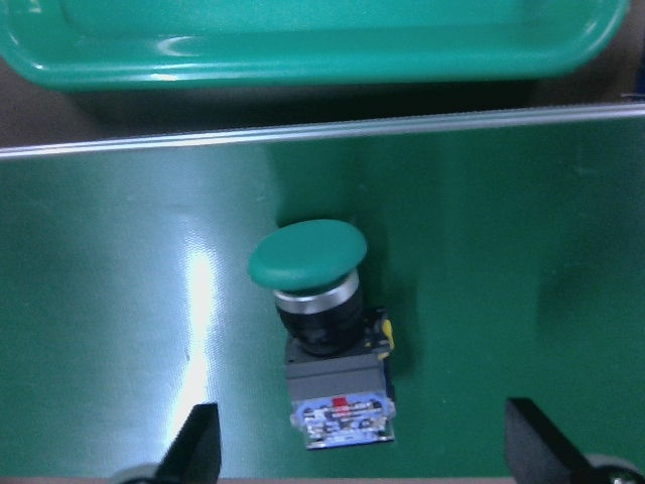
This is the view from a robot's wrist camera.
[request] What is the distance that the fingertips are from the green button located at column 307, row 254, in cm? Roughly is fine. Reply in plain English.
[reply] I'd put it at 6 centimetres.
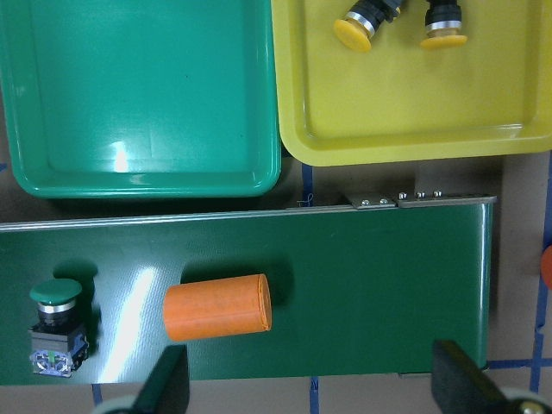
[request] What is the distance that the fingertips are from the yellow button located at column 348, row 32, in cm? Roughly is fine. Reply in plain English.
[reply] I'd put it at 28 centimetres.
